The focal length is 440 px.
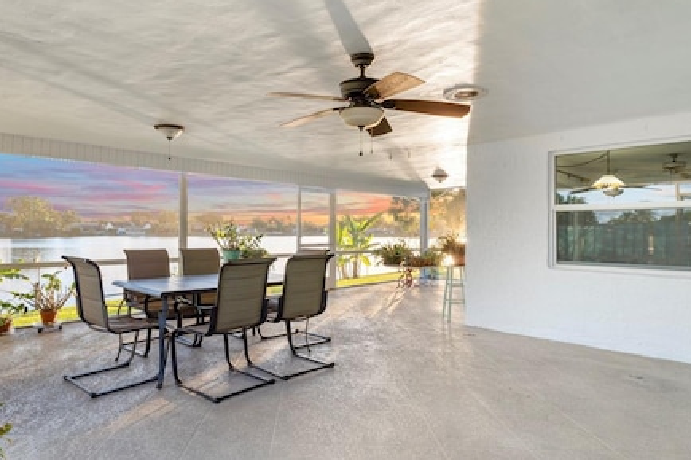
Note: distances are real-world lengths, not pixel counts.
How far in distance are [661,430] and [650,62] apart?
7.91ft

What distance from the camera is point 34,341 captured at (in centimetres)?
455

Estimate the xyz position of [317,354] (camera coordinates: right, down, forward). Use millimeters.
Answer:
(-309, 1260, 4502)

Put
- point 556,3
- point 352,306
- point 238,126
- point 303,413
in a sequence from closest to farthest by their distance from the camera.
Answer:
1. point 556,3
2. point 303,413
3. point 238,126
4. point 352,306

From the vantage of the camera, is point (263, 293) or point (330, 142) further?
point (330, 142)

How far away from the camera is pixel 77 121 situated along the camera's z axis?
4386 mm

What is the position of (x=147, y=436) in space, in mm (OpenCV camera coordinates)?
(-1200, 1245, 2545)

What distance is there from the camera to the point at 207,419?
2.83 m

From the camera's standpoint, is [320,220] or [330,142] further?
[320,220]

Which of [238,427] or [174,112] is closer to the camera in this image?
[238,427]

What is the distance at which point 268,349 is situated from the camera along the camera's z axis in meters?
4.60

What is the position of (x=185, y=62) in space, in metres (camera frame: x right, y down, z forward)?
(-1.13, -1.17, 2.98)

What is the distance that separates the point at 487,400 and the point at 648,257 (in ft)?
8.97

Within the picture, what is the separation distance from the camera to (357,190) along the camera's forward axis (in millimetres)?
9715

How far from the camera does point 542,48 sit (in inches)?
117

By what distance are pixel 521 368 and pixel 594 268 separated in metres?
1.66

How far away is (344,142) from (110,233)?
12.5ft

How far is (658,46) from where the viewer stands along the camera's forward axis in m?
3.01

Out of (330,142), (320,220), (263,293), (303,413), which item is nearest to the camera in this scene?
(303,413)

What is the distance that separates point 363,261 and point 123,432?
27.5ft

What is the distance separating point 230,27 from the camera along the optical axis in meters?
2.49

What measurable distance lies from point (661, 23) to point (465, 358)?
10.1 ft

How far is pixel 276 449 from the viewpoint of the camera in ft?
8.18
